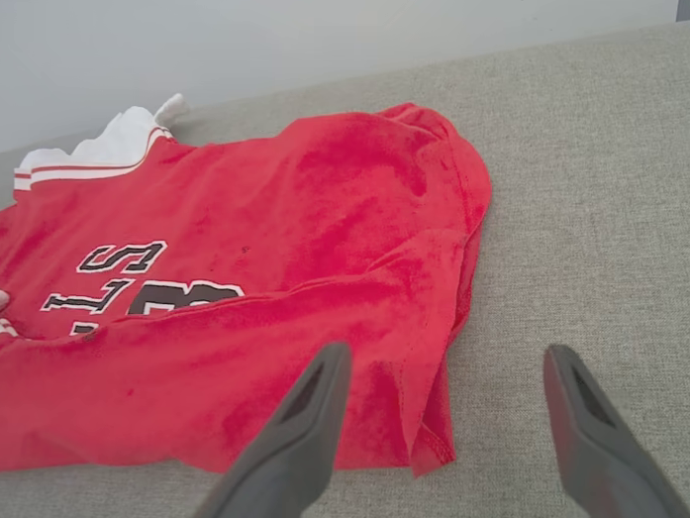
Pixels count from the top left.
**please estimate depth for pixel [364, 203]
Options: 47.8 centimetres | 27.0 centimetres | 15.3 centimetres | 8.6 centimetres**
27.0 centimetres

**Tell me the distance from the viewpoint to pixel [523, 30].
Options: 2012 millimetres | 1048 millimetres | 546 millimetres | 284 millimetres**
546 millimetres

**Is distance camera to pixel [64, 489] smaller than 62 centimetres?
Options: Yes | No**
Yes

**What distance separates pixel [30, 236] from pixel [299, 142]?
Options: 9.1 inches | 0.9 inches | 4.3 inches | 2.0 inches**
9.1 inches

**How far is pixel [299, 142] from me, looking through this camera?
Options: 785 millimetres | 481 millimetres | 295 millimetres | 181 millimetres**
295 millimetres

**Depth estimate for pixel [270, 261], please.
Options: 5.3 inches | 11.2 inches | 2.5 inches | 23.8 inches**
11.2 inches

